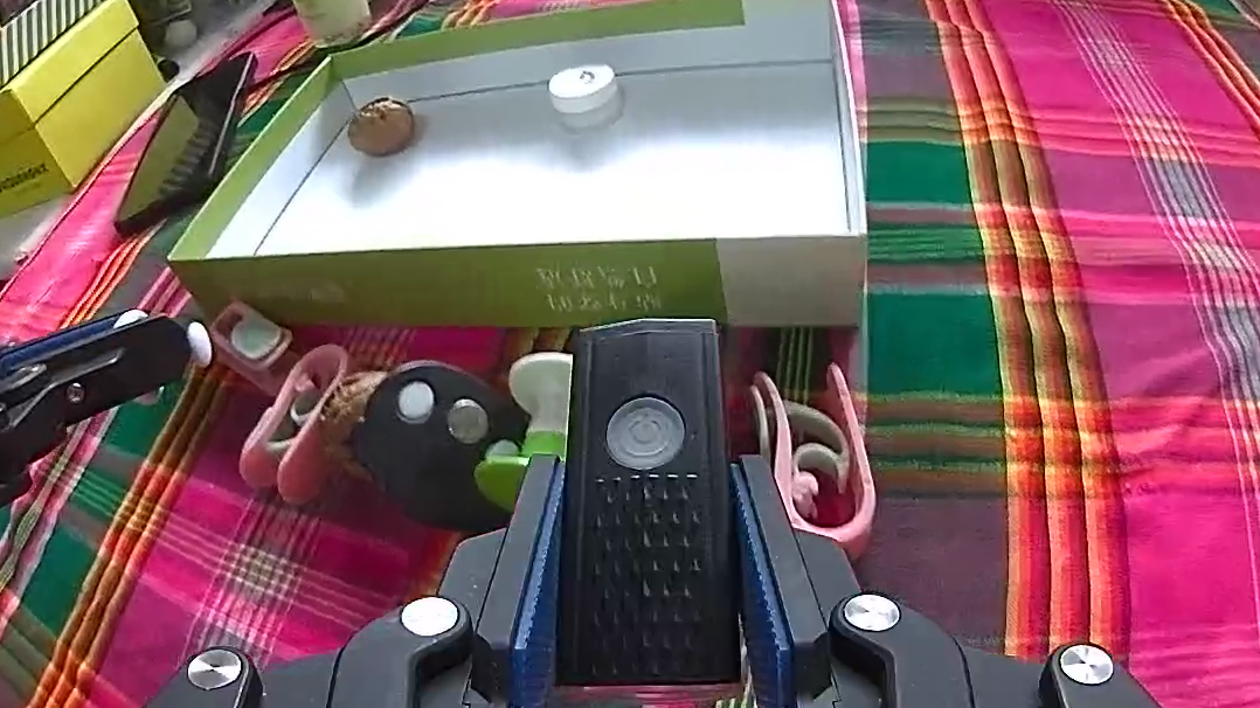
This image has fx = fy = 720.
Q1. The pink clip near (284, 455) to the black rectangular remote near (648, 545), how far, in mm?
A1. About 131 millimetres

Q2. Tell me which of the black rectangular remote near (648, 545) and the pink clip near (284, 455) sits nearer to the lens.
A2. The black rectangular remote

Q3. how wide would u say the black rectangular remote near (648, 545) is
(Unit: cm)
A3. About 2.6 centimetres

